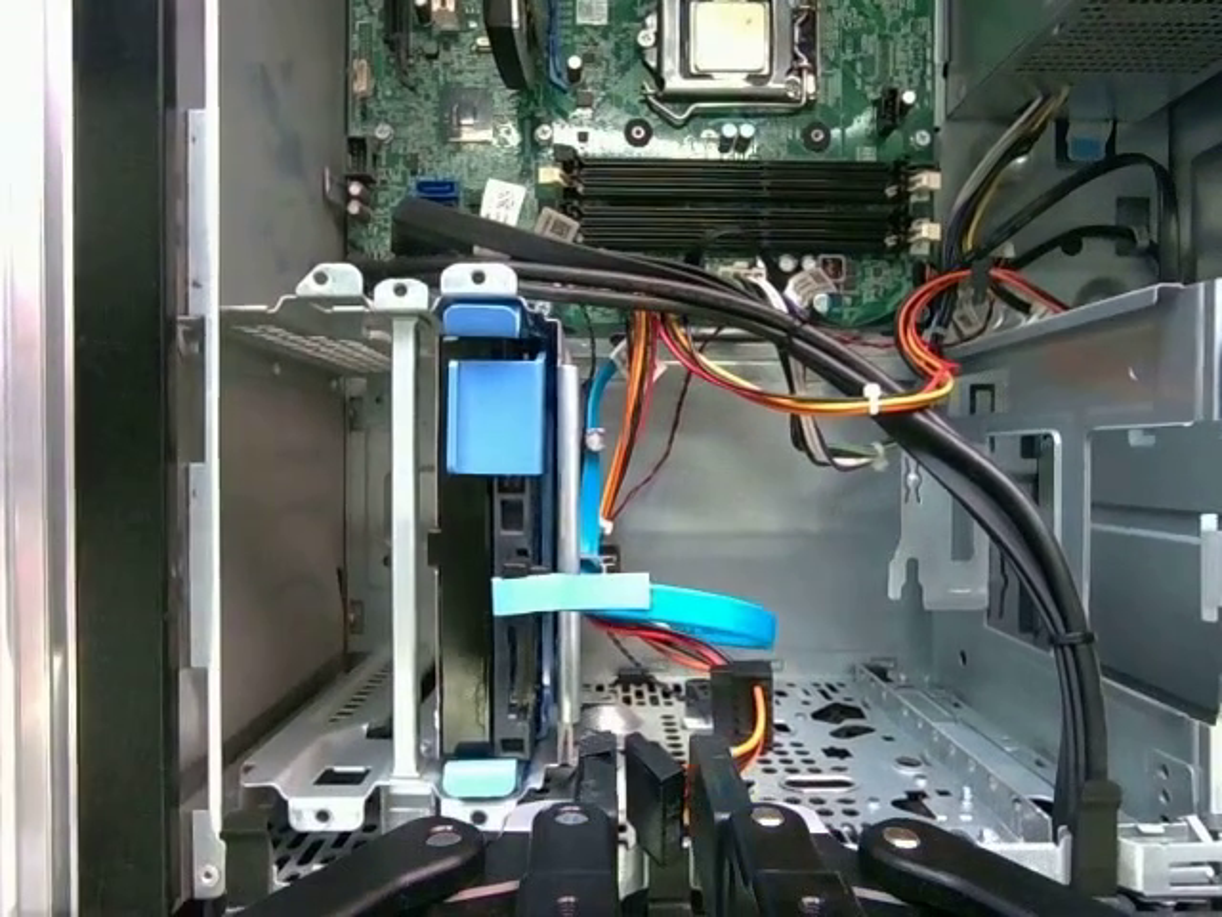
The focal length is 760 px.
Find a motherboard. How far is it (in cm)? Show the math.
Position in the image: (728, 134)
Edges: (350, 164), (934, 164)
Size in the image = 934 - 350 = 584 px
Real size ≈ 24.1 cm
Depth = focal length · real size / size in the image = 760 · 24.1 / 584 = 31.4 cm
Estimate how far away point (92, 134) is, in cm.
15.4
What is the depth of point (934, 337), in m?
0.300
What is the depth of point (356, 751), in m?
0.197
